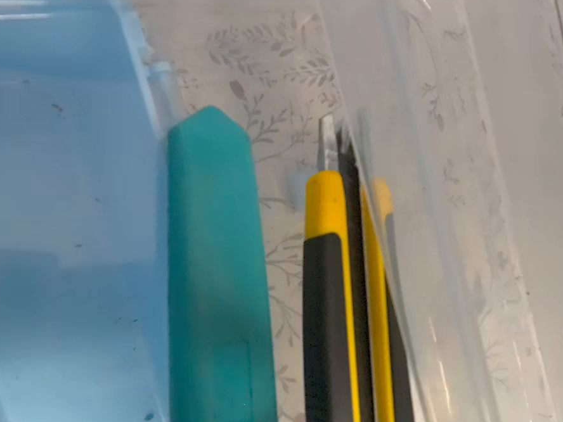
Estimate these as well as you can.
Depth reading at the yellow-black utility knife near [329, 332]? (in millimeters) Reply in plain English. The distance between the camera and the yellow-black utility knife near [329, 332] comes out to 119 mm.
Which lies at the greater depth: the surface at [75, 229] or the surface at [375, 413]? Reply in plain English. Between the surface at [75, 229] and the surface at [375, 413], the one lying at greater depth is the surface at [75, 229].
Give me the range from the camera to the surface at [12, 351]. (in millimeters) Reply in plain English. Measured from the camera, the surface at [12, 351] is 149 mm away.
Depth reading at the surface at [355, 415]? (in millimeters) Reply in plain English. The distance between the lens and the surface at [355, 415] is 117 mm.
So how far away from us is the surface at [362, 370] in this picture? (in millimeters) Reply in plain English. In this image, the depth of the surface at [362, 370] is roughly 125 mm.
What's the as-the-crow-flies distance from the yellow-black utility knife near [329, 332] to the surface at [355, 415]? (in millimeters) Reply in plain English. The real-world distance between the yellow-black utility knife near [329, 332] and the surface at [355, 415] is approximately 23 mm.
